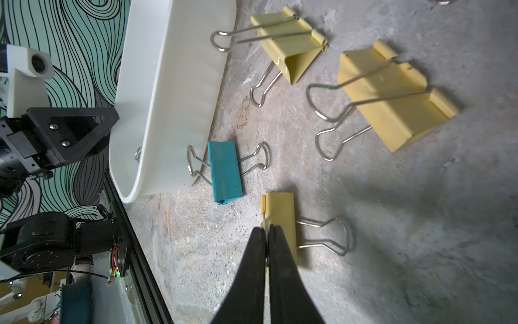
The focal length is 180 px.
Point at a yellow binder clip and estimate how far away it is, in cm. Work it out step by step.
Position in the image: (403, 110)
Opposite edges: (341, 54), (399, 148)
Apparent size = √((399 - 341)² + (148 - 54)²) = 110 px
True size ≈ 5.4 cm
Depth = focal length · true size / apparent size = 180 · 5.4 / 110 = 8.8 cm
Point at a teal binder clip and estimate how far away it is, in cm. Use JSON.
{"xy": [227, 188], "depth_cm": 15.3}
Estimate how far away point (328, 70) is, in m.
0.117
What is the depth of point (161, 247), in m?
0.268
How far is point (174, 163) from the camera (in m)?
0.178
